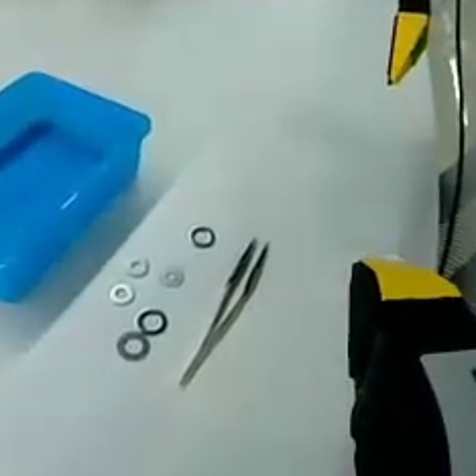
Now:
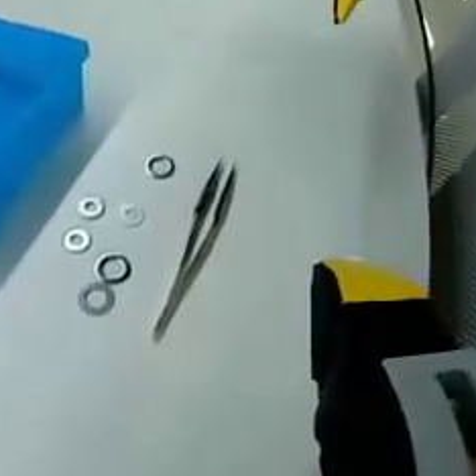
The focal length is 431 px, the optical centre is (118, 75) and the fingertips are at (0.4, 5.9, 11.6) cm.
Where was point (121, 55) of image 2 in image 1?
[175, 123]
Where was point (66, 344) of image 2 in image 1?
[102, 385]
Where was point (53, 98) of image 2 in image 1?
[112, 166]
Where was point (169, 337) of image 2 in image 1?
[195, 385]
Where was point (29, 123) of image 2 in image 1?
[88, 185]
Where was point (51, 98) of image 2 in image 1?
[110, 166]
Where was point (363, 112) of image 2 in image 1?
[389, 202]
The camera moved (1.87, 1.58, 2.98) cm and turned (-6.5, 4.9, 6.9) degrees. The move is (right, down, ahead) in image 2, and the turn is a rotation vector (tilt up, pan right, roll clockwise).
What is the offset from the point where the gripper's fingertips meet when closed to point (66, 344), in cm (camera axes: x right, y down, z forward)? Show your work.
In image 1: (102, 385)
Lens distortion: too large to triangulate
Depth by eye: about 18.0 cm
Right of the camera: about -2.6 cm
Down from the camera: about 13.2 cm
Offset = (right, down, depth) - fingertips = (-2.6, 13.2, 18.0) - (0.4, 5.9, 11.6) = (-3.0, 7.3, 6.4) cm
Between the fingers? no
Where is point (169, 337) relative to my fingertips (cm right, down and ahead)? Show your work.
In image 1: (195, 385)
Lens distortion: too large to triangulate
Depth by eye: about 18.2 cm
Right of the camera: about 2.5 cm
Down from the camera: about 12.8 cm
Offset = (right, down, depth) - fingertips = (2.5, 12.8, 18.2) - (0.4, 5.9, 11.6) = (2.1, 6.9, 6.6) cm
Between the fingers? no
